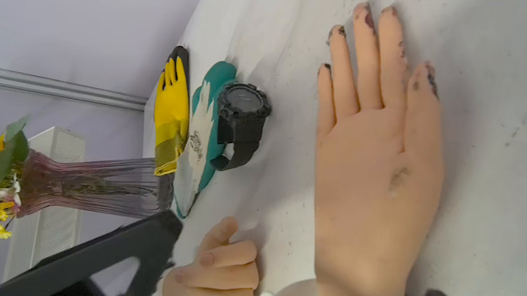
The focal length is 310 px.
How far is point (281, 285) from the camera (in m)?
0.281
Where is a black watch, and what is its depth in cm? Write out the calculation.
Position in the image: (243, 114)
Endpoints: (237, 166), (247, 84)
Size in pixels = √((247 - 237)² + (166 - 84)²) = 83 px
True size ≈ 8.3 cm
Depth = focal length · true size / size in pixels = 310 · 8.3 / 83 = 31.0 cm
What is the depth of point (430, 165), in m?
0.153
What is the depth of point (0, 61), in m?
0.692
